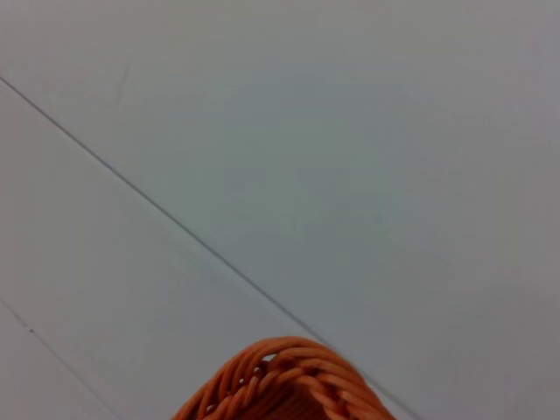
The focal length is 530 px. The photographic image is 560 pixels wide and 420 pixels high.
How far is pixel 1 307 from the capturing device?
648 millimetres

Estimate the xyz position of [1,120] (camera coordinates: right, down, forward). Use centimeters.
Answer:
(-34.2, -10.9, 64.3)

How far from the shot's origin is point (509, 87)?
0.399 metres

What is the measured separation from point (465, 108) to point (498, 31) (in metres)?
0.060

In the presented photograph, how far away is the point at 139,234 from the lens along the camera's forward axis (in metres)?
0.568

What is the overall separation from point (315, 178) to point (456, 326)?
0.179 m

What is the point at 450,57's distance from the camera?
41.6cm

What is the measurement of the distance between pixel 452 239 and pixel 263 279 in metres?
0.182

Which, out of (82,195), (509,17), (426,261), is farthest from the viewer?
(82,195)

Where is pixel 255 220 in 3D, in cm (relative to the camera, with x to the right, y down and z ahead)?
(-3.0, 0.8, 51.2)

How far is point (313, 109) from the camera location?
19.08 inches

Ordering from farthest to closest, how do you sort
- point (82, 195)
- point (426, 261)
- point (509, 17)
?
1. point (82, 195)
2. point (426, 261)
3. point (509, 17)

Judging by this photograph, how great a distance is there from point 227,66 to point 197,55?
3.7 cm

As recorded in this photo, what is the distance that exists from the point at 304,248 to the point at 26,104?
1.253ft

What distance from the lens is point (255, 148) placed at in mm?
505

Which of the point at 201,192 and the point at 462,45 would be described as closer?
the point at 462,45

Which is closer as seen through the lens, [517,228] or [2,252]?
[517,228]

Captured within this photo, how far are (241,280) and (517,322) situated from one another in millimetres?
251

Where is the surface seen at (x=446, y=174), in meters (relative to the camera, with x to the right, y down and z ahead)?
(0.133, -0.030, 0.440)

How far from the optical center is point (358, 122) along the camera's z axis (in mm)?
468

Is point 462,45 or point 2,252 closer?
point 462,45

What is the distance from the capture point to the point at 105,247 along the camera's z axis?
59.9 centimetres

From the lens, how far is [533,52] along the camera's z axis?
0.385 metres
